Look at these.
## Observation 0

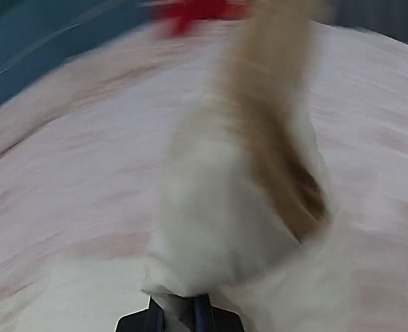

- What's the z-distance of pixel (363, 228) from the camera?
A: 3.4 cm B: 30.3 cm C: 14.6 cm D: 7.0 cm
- B
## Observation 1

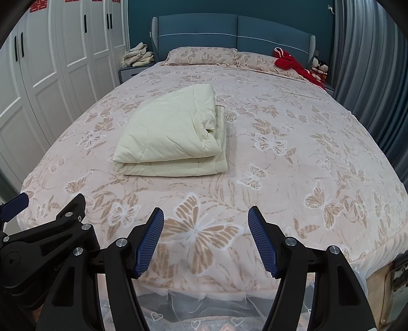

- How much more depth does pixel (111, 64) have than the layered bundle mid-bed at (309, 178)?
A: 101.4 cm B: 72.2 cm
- A
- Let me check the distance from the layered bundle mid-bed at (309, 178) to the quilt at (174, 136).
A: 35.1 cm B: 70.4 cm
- A
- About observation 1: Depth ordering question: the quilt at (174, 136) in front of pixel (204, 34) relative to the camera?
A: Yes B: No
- A
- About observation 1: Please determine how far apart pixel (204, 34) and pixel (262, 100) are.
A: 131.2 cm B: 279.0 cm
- A
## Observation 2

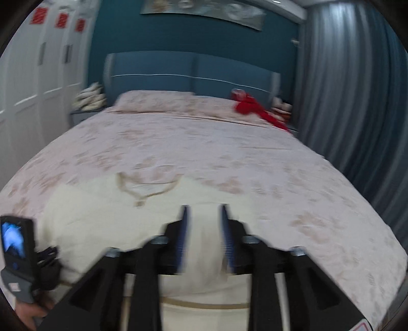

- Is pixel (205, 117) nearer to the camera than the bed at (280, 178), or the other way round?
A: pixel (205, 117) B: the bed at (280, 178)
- B
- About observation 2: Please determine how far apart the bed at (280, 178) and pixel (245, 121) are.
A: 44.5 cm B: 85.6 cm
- B
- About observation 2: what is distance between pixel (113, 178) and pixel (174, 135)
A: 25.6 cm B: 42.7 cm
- B
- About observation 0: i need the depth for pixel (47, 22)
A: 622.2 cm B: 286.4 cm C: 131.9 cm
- C
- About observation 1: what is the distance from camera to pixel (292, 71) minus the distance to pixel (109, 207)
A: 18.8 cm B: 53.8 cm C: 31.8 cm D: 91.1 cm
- D
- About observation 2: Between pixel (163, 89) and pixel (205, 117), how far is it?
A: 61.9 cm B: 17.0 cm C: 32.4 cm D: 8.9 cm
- A
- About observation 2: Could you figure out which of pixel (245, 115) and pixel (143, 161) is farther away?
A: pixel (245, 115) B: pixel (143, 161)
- A
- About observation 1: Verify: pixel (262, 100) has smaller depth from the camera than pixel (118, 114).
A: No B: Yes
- A
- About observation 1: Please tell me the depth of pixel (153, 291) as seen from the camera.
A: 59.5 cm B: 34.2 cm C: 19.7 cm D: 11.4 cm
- C
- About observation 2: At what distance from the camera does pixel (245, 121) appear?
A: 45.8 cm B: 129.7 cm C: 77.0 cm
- B
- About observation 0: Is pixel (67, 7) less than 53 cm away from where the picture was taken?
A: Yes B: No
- B
